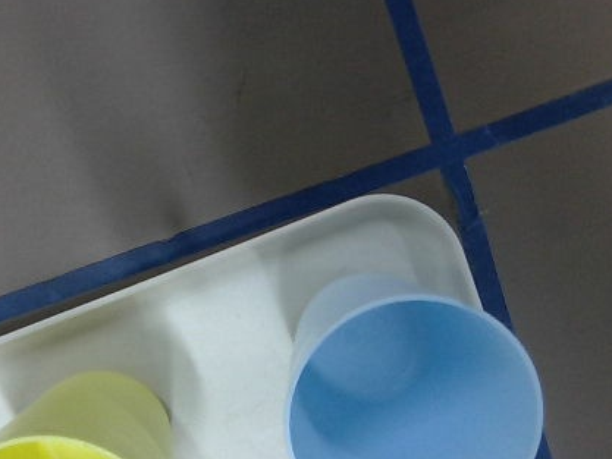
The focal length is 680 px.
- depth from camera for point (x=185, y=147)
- 260 mm
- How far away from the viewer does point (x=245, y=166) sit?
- 264 mm
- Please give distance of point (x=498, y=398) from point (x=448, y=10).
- 143 mm
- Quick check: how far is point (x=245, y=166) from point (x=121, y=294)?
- 70 mm
